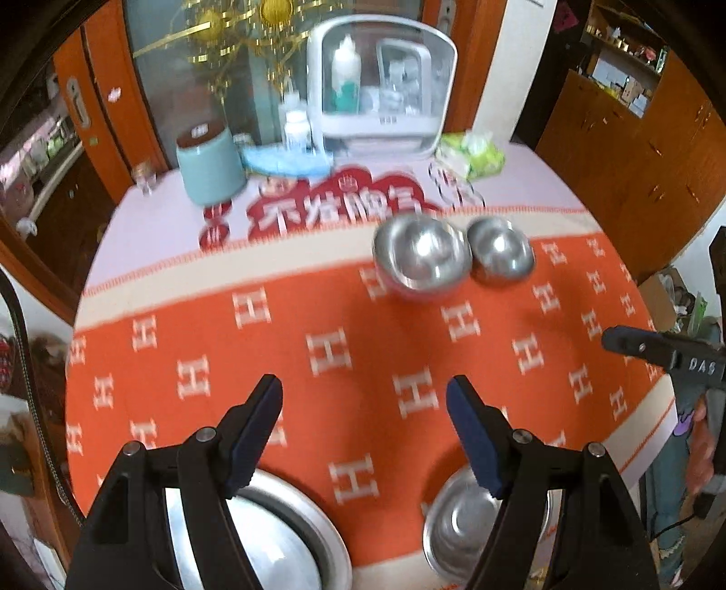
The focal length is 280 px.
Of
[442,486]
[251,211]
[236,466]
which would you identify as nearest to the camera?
[236,466]

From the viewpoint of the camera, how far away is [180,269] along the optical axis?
35.2 centimetres

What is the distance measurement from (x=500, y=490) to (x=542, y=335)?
0.356 metres

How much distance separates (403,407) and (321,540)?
0.171m

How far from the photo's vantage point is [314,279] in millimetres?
356

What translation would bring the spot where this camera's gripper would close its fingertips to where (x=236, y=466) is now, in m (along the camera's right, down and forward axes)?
(-0.035, 0.011, -0.066)

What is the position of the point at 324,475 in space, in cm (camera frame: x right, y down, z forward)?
(-3.7, 17.3, 24.6)

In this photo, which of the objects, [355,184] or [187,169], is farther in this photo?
[355,184]

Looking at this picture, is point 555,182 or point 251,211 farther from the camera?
point 555,182

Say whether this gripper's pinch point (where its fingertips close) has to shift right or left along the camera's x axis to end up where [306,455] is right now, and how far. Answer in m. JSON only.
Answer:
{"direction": "left", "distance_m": 0.055}

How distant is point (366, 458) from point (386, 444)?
0.087 ft

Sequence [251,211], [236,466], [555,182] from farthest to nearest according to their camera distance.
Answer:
[555,182] → [251,211] → [236,466]

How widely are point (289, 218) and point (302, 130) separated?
7.27 inches

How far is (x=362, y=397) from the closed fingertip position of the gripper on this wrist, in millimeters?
172

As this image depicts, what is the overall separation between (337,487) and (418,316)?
0.220 m

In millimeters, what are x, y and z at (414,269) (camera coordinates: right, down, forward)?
(67, -45, 338)

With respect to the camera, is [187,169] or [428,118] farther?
[428,118]

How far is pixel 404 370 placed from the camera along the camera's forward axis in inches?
12.09

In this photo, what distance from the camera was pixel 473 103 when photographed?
51.0 cm

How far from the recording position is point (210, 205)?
41.4 cm

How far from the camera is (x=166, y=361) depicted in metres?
0.286

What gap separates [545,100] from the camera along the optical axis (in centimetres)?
148.9

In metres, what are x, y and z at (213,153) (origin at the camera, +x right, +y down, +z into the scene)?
(-0.226, -0.235, 0.335)

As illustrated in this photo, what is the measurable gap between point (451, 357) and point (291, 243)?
26.6 centimetres

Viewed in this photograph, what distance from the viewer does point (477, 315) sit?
346 millimetres

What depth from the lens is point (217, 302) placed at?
33.1 cm

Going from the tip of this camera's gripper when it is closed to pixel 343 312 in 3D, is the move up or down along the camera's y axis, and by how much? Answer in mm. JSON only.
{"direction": "up", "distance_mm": 28}
